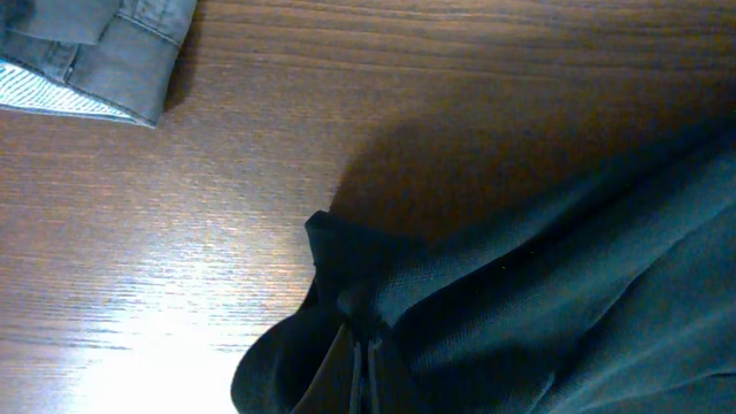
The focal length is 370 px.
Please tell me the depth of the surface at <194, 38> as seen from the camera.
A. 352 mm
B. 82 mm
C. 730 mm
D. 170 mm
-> D. 170 mm
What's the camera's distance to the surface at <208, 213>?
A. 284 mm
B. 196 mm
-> B. 196 mm
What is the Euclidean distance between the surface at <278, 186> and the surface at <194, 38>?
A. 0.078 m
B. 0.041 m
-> A. 0.078 m
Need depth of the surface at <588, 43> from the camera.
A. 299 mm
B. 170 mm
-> B. 170 mm
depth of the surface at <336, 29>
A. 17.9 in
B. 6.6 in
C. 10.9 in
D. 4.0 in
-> B. 6.6 in
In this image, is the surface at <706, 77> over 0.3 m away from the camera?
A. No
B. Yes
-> A. No
